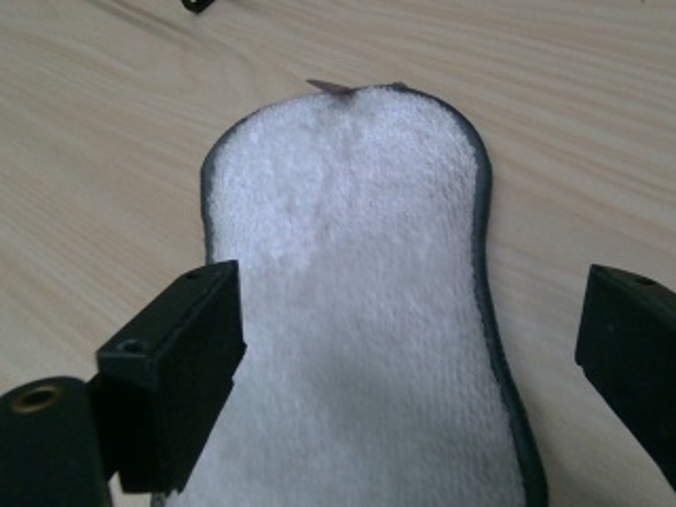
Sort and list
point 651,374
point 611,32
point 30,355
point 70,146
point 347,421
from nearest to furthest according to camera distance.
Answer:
point 651,374
point 347,421
point 30,355
point 611,32
point 70,146

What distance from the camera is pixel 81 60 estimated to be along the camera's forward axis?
0.223 meters

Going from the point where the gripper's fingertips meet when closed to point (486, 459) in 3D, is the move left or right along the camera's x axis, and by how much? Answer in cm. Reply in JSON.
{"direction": "right", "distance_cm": 2.4}

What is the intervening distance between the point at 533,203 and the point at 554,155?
0.022 metres

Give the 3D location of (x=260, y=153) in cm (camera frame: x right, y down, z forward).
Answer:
(-2.8, -3.7, 17.2)

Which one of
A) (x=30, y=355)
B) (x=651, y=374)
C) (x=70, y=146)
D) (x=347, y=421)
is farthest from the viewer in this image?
(x=70, y=146)

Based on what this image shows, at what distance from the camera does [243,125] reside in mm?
180

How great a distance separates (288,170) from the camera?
16.7 centimetres

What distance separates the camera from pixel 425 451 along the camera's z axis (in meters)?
0.124

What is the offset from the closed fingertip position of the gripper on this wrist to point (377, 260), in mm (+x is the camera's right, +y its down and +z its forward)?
(-2, -4, 39)

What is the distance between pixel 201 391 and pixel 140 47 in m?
0.200

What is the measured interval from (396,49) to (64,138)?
14.6 centimetres

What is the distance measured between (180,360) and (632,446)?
0.116 m

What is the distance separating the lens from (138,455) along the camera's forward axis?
66mm

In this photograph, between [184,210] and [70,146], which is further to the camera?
[70,146]

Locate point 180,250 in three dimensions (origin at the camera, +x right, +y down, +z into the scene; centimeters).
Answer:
(-5.6, -0.1, 16.7)

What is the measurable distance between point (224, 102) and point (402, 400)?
0.460 feet

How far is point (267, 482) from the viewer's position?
12.7 cm

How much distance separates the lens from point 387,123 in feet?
0.554

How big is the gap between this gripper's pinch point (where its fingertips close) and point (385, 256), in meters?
0.039

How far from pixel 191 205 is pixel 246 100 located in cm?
5.3

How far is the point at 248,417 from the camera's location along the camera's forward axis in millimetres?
136

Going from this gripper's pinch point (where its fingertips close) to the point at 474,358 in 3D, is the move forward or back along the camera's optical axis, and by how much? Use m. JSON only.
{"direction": "forward", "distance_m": 0.021}

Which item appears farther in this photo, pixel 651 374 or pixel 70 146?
pixel 70 146

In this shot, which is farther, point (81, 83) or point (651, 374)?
point (81, 83)

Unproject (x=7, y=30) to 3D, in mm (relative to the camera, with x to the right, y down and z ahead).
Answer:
(-168, -114, 243)

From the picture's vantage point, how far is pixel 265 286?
0.153 m
